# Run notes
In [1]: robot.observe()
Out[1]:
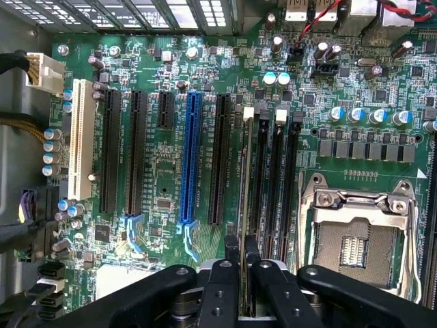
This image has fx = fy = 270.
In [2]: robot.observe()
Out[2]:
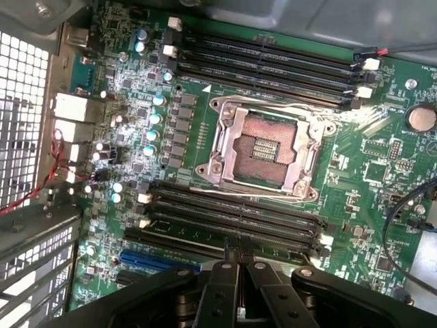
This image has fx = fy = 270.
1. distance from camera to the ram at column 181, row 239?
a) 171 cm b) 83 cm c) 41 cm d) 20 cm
d
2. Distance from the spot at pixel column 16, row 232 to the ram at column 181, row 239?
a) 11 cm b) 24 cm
a
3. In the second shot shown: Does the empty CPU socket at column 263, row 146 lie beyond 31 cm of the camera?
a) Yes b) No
b
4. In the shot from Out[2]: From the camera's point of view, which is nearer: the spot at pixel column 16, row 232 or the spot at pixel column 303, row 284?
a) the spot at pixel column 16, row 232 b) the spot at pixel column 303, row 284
b
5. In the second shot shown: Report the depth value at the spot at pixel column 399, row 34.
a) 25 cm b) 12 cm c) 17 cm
c
